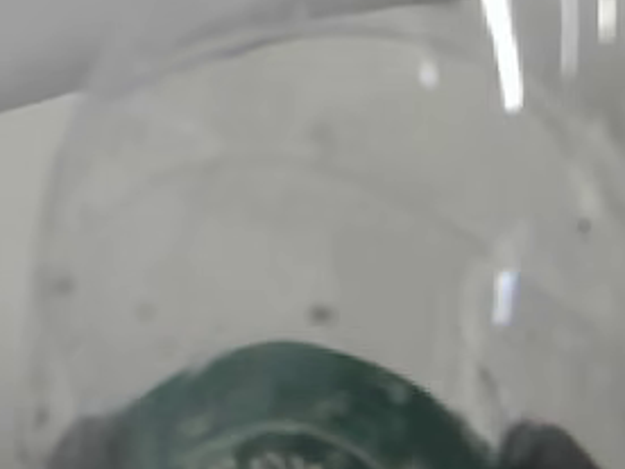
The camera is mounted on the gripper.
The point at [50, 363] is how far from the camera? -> Approx. 234 mm.
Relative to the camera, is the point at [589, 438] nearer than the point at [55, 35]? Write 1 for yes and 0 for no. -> 1
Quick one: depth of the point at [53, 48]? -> Approx. 312 mm.
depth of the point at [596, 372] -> Approx. 255 mm.
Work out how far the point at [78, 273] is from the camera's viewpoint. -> Approx. 260 mm.
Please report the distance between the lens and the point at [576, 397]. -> Approx. 249 mm.
